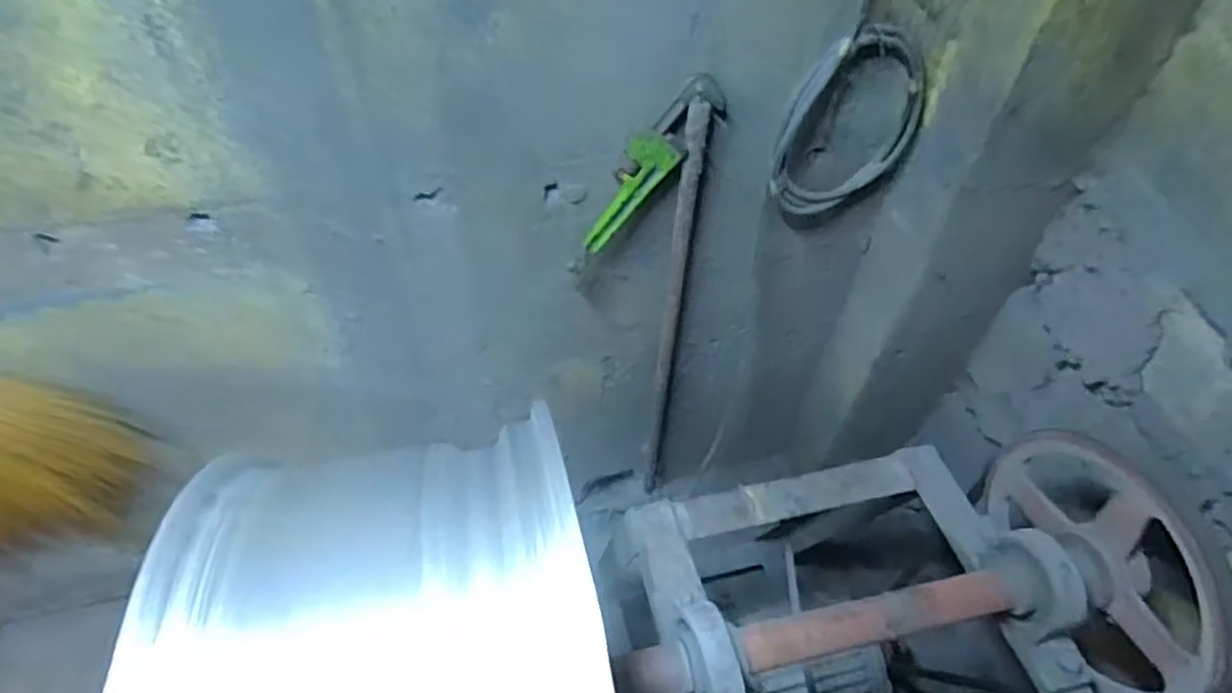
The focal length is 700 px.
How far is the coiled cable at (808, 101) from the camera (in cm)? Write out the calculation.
Edge pixels: (900, 30), (785, 215)
Physical span across the view ≈ 24.8 cm
Span in pixels = sqrt((900 - 785)^2 + (215 - 30)^2) = 218 px
Distance from the camera = focal length * physical span / span in pixels = 700 * 24.8 / 218 = 79.6 cm
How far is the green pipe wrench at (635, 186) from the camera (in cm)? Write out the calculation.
Edge pixels: (677, 145), (584, 248)
Physical span across the view ≈ 15.8 cm
Span in pixels = sqrt((677 - 584)^2 + (248 - 145)^2) = 139 px
Distance from the camera = focal length * physical span / span in pixels = 700 * 15.8 / 139 = 79.6 cm
